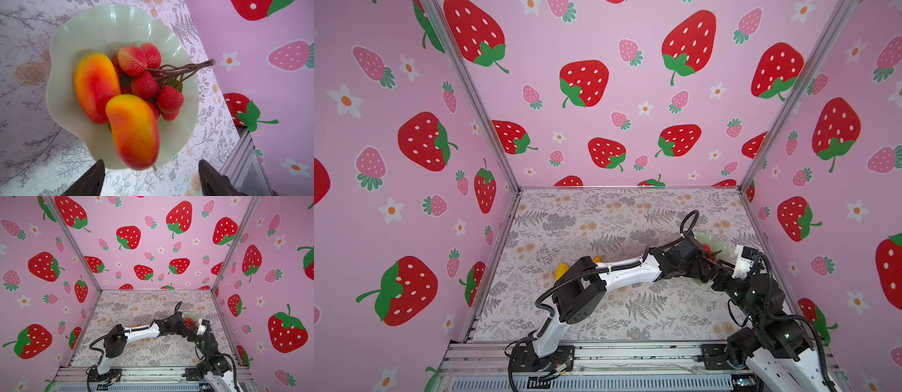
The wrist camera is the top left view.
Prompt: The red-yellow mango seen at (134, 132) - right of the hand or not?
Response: No

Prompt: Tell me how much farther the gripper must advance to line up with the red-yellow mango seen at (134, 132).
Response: 0.8 inches

